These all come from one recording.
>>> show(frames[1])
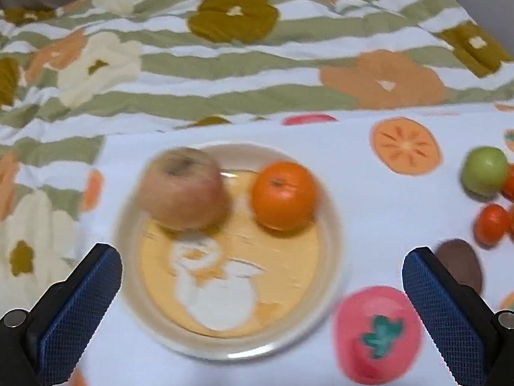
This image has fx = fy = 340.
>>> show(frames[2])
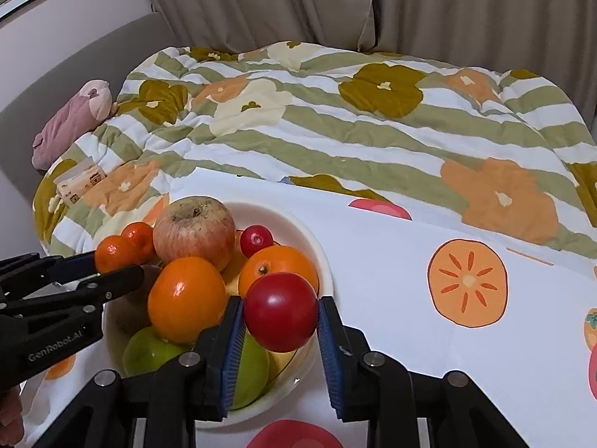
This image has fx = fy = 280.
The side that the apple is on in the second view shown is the left.
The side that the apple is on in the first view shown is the right.
